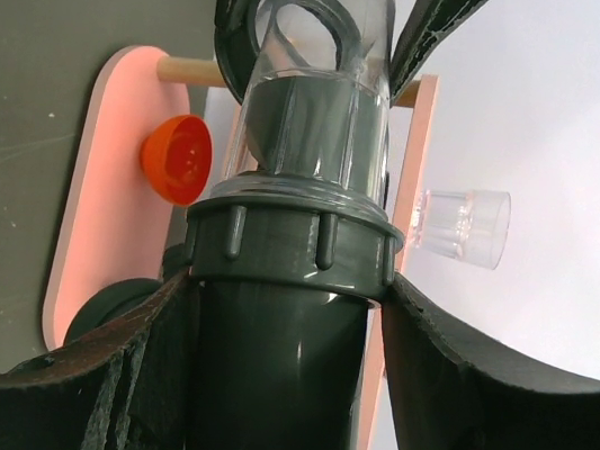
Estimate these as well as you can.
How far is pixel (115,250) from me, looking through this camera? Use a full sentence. The distance between the lens and pixel (115,250) is 524 millimetres.
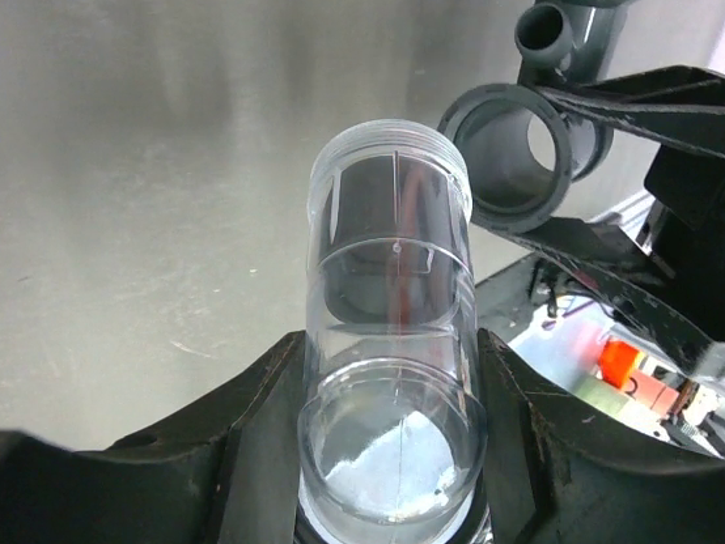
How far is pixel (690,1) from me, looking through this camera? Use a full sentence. The distance between the lens and pixel (690,1) is 496 millimetres.
